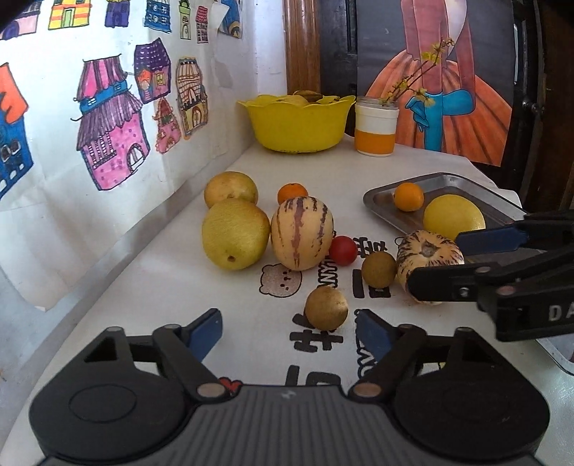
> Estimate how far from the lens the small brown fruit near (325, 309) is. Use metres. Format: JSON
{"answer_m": 0.154}
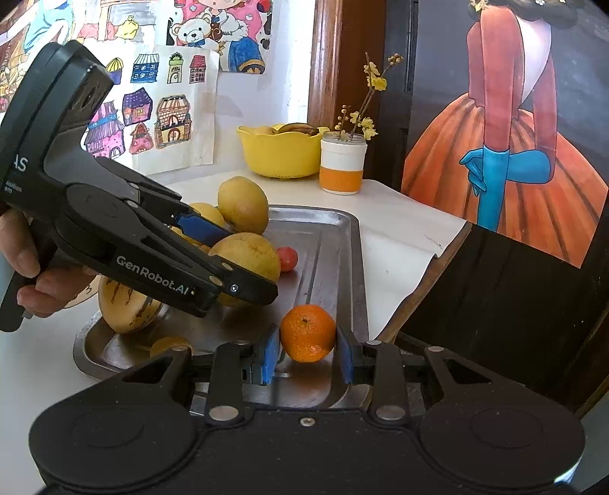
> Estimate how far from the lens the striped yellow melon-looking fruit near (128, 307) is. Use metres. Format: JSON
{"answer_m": 0.161}
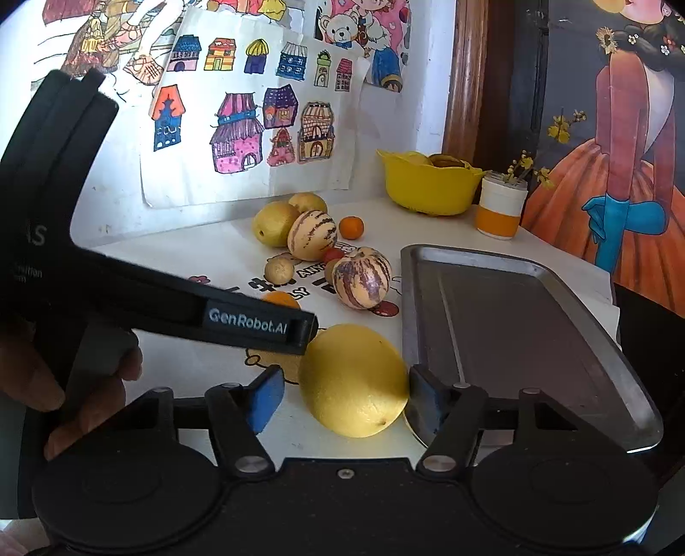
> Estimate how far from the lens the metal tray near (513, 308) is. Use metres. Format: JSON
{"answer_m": 0.288}
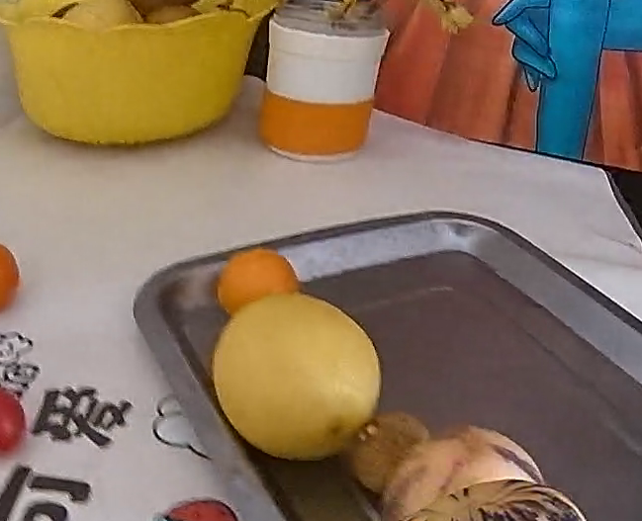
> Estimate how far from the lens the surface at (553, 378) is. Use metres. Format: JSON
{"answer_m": 0.303}
